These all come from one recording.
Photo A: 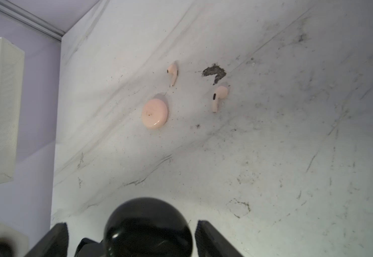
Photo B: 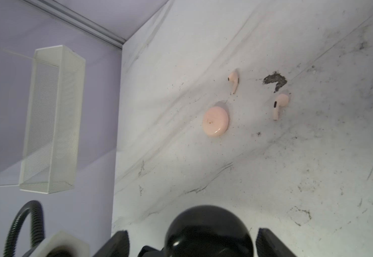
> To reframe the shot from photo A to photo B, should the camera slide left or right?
left
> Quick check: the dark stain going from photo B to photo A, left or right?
left
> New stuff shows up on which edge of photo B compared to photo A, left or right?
left
